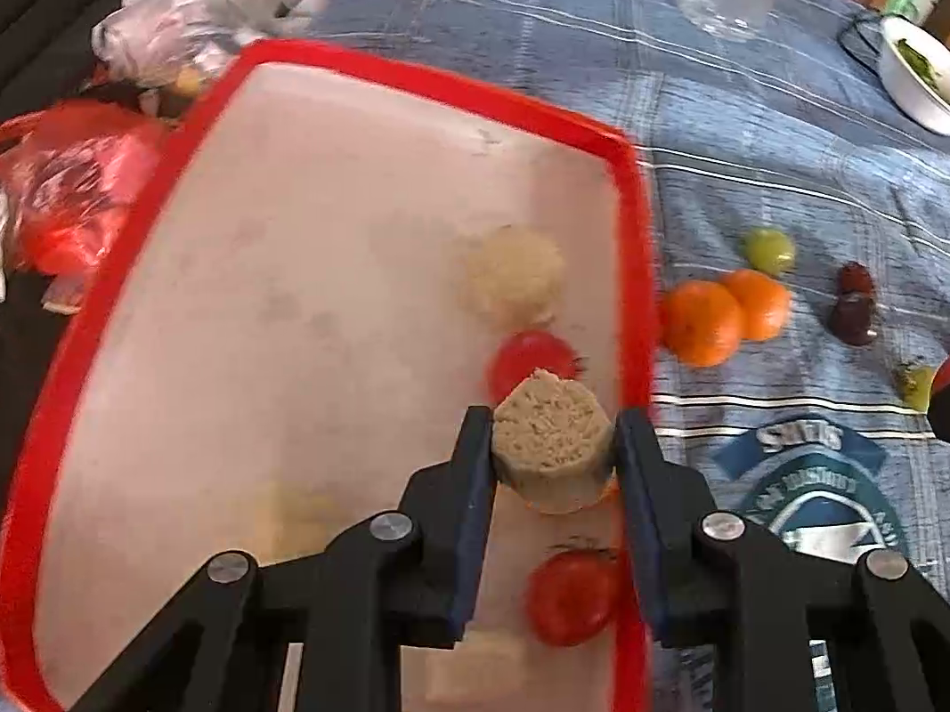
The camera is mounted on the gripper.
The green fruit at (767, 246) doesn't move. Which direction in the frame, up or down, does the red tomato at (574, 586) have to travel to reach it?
Up
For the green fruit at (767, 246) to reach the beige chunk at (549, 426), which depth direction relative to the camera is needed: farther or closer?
Closer
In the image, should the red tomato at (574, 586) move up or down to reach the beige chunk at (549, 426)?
Up
